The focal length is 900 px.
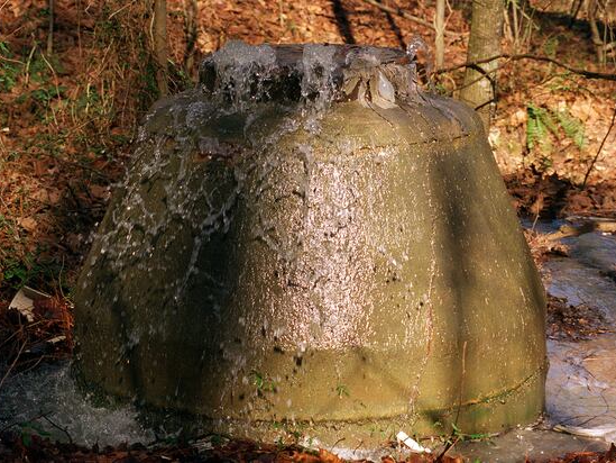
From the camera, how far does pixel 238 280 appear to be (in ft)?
12.3

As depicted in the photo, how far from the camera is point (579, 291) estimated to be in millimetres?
6338

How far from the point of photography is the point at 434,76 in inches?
369

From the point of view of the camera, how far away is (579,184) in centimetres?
927

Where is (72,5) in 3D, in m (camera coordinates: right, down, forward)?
(-2.75, -2.64, 10.52)

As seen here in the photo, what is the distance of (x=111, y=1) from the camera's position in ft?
24.8

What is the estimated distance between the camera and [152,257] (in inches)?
154

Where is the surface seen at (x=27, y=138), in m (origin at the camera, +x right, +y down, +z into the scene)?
(-2.52, -0.83, 8.11)

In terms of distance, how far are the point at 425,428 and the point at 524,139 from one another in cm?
646

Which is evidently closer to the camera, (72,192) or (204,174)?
(204,174)

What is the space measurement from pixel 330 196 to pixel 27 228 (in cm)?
335

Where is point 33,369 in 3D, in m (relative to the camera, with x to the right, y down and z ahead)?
(-1.44, 0.72, 4.74)

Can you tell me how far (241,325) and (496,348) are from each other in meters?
1.15

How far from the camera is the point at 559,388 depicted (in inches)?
186

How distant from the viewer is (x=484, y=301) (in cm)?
395

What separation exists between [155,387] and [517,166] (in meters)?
6.52

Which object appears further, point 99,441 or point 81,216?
point 81,216

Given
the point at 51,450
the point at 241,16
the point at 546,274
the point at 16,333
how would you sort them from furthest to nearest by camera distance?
the point at 241,16 > the point at 546,274 > the point at 16,333 > the point at 51,450

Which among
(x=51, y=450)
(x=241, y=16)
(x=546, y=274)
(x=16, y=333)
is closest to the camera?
(x=51, y=450)

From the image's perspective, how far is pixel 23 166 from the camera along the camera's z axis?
7071 mm

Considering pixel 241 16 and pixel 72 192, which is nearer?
pixel 72 192

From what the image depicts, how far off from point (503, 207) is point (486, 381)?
0.85 m

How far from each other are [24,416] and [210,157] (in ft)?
4.89
